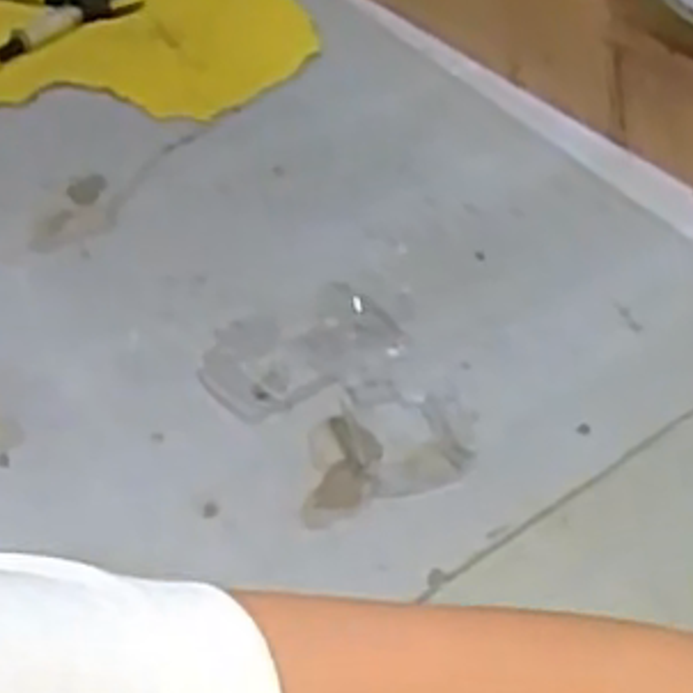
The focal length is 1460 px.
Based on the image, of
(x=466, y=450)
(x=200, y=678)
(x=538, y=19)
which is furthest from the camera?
(x=538, y=19)

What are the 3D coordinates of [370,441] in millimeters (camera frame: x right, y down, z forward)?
(9, 36, 559)

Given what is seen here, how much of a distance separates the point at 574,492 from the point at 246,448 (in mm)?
122

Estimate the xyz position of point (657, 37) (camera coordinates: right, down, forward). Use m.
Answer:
(0.140, -0.139, 0.666)

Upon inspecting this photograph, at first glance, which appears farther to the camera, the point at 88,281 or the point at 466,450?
the point at 88,281

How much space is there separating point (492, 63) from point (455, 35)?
1.27 inches

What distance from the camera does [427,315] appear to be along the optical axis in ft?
1.978

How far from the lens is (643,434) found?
564 mm

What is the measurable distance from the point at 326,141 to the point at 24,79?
16.4 centimetres

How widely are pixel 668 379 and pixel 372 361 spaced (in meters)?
0.117

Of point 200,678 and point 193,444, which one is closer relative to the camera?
point 200,678

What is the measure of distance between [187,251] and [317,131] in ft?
0.344

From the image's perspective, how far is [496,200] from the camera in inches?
26.30

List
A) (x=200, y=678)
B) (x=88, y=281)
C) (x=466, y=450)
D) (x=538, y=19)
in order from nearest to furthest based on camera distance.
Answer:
(x=200, y=678) < (x=466, y=450) < (x=88, y=281) < (x=538, y=19)

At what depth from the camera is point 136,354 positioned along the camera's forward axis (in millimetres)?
575

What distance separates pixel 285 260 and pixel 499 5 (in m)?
0.224

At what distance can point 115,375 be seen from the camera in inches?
22.34

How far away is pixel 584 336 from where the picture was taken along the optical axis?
0.599m

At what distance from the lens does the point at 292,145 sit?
0.685 m

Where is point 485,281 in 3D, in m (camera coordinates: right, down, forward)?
(0.059, -0.028, 0.631)

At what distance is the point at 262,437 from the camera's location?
0.558 metres

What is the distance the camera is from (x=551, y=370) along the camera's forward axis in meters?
0.585

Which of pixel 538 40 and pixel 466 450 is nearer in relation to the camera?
pixel 466 450
